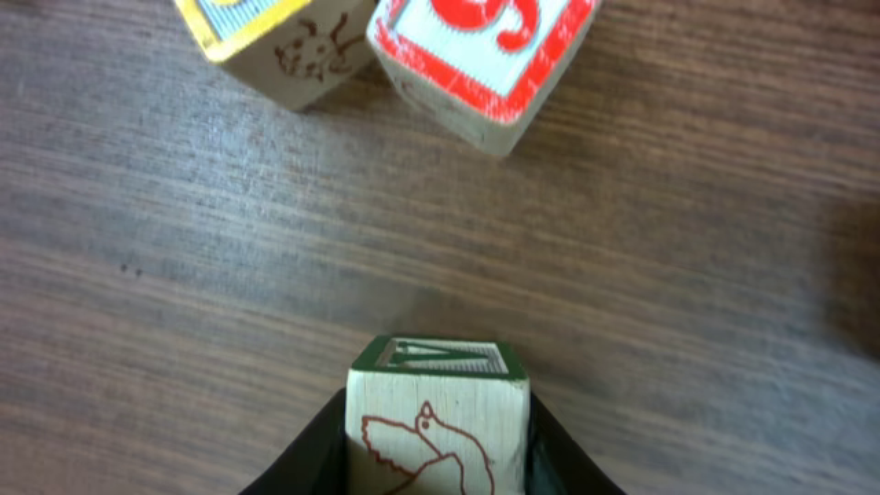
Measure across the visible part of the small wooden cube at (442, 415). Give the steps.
Actual span: about 3.0 cm
Edges: (345, 415), (528, 415)
Apparent span = 528 - 345 = 183 px
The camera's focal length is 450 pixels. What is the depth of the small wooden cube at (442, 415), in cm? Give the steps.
Depth = focal length * actual span / apparent span = 450 * 3.0 / 183 = 7.4 cm
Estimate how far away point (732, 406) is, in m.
0.099
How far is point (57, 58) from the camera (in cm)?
11.3
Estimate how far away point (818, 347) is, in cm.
9.7
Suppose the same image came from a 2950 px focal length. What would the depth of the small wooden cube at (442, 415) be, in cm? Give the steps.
Depth = focal length * actual span / apparent span = 2950 * 3.0 / 183 = 48.4 cm
